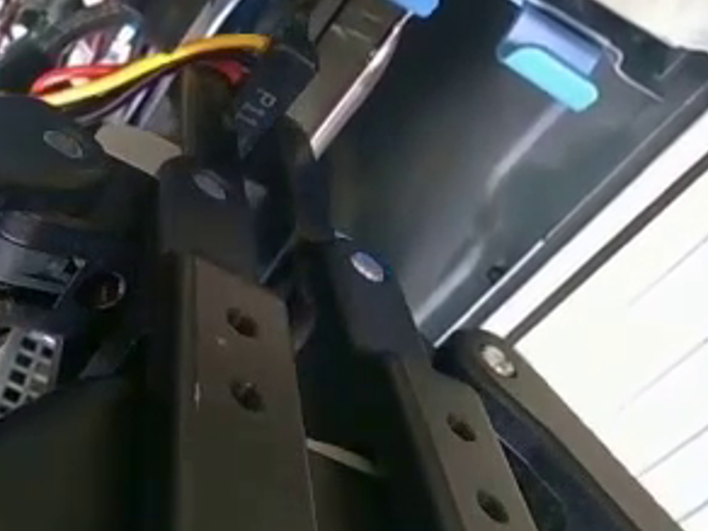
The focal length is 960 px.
> i need the depth for the spot at (675, 267)
Spell it out.
forty centimetres
> Work out whether the spot at (534, 275) or the spot at (42, 478) is the more distant one.
the spot at (534, 275)
> How far away from the viewer does the spot at (153, 437) sit? Spell it out.
eight centimetres
> depth check: the spot at (694, 52) vs the spot at (195, 486), which is farther
the spot at (694, 52)
> At what distance from the camera does the spot at (255, 306) appear? Spell it out.
ten centimetres
> Distance of the spot at (694, 52) relative to the spot at (153, 437)? Spell it out.
eleven centimetres
